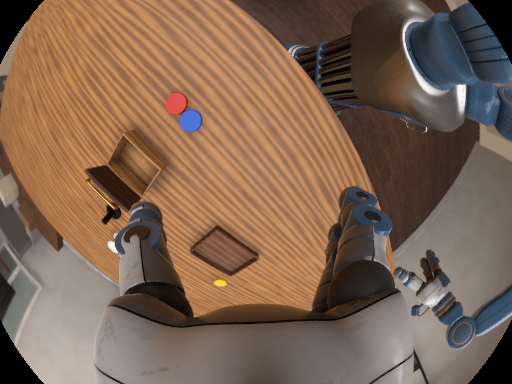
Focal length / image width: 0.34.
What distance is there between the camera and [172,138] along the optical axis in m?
0.332

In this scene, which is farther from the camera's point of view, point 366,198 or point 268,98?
point 268,98

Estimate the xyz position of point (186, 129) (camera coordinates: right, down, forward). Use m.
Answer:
(-0.143, -0.128, 0.318)

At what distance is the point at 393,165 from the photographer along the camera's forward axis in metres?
1.455

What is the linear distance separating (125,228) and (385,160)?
1.980m

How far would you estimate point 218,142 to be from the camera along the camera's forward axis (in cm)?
34.9

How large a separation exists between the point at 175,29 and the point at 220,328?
443mm

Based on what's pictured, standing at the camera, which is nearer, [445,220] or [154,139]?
[154,139]

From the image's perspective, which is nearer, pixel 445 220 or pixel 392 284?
pixel 392 284

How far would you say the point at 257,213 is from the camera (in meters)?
0.443

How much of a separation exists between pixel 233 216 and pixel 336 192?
0.286 m

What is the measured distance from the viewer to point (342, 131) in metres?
0.361

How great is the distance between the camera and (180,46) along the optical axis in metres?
0.240

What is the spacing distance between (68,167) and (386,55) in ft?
2.969

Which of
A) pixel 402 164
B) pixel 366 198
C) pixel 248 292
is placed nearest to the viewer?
pixel 366 198

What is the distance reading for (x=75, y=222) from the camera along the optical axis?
1.296ft

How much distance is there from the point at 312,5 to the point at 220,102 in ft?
4.723

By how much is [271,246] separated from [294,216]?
0.404 ft

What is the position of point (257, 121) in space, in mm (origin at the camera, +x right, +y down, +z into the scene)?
(3, -146, 337)

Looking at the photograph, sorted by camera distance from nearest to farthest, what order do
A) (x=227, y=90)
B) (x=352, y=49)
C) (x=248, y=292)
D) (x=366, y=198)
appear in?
(x=366, y=198) → (x=227, y=90) → (x=352, y=49) → (x=248, y=292)

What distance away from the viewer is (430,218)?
1.982 metres

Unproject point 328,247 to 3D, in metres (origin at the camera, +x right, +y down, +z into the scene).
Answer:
(0.052, 0.040, 0.112)

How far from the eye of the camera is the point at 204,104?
308 mm
